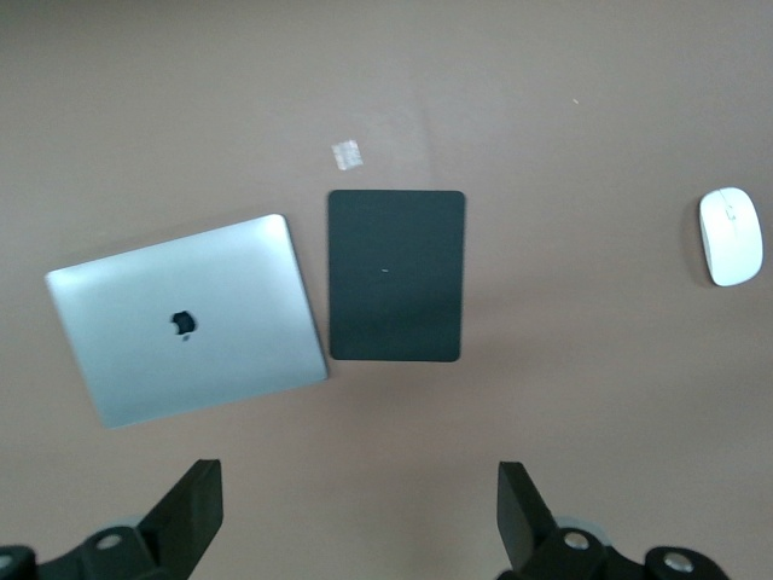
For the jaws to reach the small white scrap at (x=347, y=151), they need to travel 4.0 cm to the left, 19.3 cm up and 38.8 cm forward.
